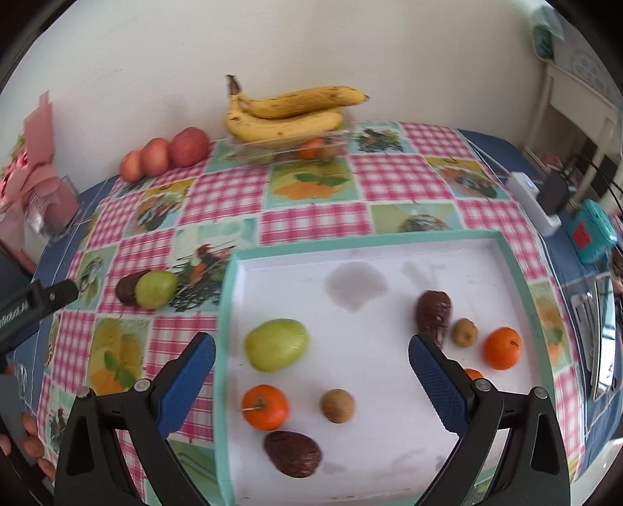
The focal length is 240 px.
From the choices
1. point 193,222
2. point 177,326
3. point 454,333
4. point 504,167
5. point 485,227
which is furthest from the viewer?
point 504,167

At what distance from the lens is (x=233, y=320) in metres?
0.194

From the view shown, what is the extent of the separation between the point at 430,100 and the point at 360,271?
0.397m

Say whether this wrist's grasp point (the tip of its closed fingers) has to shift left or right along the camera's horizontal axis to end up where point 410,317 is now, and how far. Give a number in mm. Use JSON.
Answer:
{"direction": "right", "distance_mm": 84}

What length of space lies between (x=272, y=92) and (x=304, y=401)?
1.490ft

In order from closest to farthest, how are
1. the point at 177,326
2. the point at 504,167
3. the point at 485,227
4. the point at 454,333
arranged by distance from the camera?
the point at 454,333, the point at 177,326, the point at 485,227, the point at 504,167

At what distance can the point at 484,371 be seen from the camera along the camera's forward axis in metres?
0.152

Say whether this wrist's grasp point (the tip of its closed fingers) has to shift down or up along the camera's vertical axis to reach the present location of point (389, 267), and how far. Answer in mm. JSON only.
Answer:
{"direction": "up", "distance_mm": 36}

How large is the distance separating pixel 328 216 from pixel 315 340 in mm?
132

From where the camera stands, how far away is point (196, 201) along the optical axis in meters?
0.293

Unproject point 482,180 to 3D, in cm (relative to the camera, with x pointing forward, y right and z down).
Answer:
(27.3, 25.9, -13.1)

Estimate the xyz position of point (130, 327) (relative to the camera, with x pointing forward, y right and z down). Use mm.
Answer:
(207, -203, 67)

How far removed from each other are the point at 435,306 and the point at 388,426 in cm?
9.9

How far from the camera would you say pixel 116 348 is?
0.634 ft

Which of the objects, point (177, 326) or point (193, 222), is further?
point (193, 222)

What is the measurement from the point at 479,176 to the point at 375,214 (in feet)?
0.692

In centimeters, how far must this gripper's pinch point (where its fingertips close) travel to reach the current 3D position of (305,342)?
3.8

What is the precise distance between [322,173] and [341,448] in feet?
0.991

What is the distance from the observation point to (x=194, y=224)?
0.270 meters

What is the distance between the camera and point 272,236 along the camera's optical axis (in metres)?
0.251

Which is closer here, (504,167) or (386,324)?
(386,324)

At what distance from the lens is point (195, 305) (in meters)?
0.216

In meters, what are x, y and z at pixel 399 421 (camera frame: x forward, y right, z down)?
(0.144, 0.067, 0.117)

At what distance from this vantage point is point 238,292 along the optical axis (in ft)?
0.697

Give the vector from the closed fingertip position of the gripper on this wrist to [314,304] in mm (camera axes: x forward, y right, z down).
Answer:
(75, 3, -4)

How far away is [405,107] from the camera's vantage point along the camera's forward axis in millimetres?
357

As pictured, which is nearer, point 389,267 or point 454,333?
point 454,333
